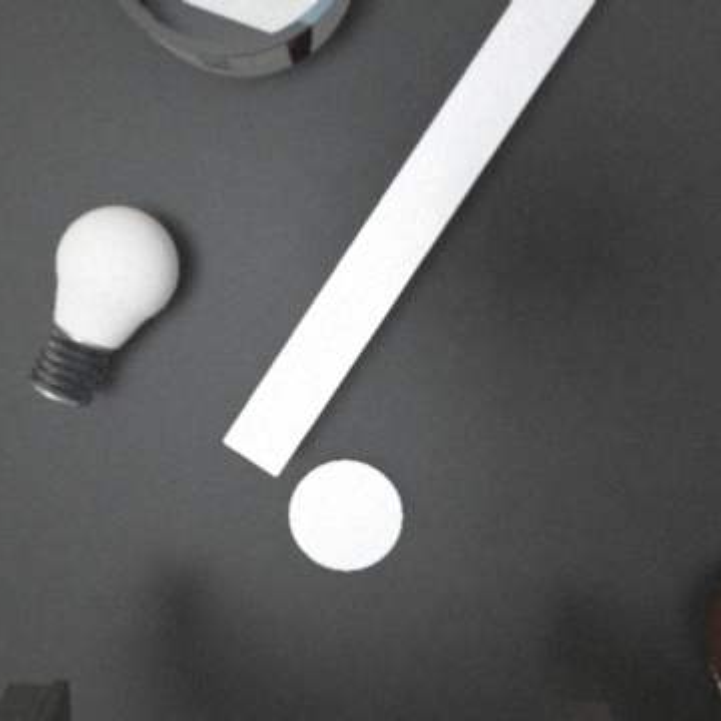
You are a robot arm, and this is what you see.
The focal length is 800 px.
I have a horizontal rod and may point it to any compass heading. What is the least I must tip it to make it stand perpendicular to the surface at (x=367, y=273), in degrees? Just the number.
90
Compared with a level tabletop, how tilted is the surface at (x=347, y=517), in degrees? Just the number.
0
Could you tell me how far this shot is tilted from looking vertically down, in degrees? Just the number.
6
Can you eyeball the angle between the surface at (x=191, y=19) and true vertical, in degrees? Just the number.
90
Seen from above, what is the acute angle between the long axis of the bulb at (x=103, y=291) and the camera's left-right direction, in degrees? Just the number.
63
